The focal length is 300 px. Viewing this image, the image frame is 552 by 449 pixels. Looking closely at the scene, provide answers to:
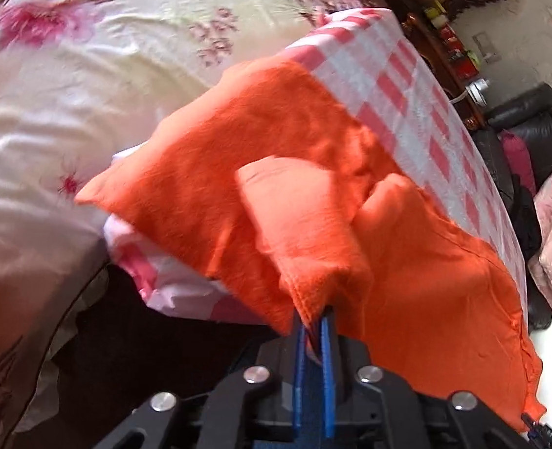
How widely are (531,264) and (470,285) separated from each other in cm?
103.0

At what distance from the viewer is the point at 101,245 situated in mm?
232

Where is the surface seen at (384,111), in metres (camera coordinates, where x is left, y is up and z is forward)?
(-0.111, 0.121, 0.288)

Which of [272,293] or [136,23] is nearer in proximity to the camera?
[272,293]

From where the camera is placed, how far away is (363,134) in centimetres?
23.0

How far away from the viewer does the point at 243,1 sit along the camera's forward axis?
413 mm

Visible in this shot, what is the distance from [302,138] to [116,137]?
7.05 inches

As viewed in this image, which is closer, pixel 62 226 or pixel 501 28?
pixel 62 226

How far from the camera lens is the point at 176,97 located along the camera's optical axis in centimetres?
30.1

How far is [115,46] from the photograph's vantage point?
258 millimetres

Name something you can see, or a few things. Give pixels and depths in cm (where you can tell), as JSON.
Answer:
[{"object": "pink-and-white checked cloth", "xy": [394, 82], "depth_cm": 34.1}, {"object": "floral sheet", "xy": [71, 42]}]

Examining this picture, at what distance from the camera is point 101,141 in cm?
23.7

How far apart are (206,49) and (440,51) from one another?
3.260 feet

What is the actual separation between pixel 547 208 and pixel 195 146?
134.0 cm

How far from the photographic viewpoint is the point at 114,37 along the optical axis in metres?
0.259

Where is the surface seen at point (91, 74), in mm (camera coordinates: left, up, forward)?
(192, 152, 236)

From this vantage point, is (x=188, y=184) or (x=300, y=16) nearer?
(x=188, y=184)

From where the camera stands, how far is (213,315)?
0.809 ft
